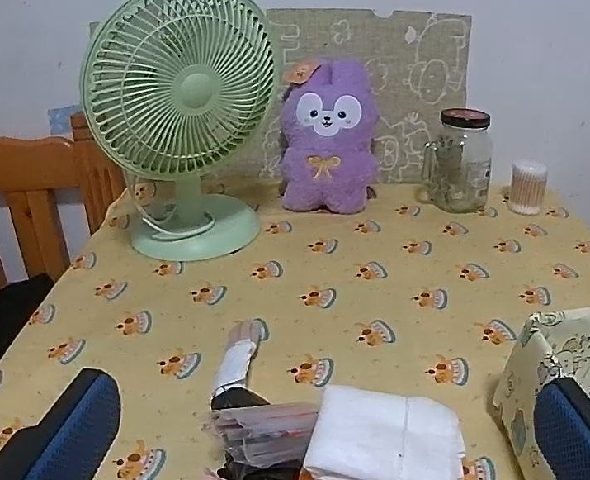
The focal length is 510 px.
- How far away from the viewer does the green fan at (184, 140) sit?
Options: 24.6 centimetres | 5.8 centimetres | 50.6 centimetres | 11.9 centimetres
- 50.6 centimetres
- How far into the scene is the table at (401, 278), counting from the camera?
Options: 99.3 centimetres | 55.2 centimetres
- 55.2 centimetres
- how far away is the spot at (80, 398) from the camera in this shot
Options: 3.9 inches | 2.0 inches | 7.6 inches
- 3.9 inches
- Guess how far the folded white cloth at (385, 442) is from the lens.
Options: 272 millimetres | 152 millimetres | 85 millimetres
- 272 millimetres
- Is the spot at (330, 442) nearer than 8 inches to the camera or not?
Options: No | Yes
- No
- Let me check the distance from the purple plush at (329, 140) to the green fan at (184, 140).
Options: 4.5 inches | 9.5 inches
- 9.5 inches
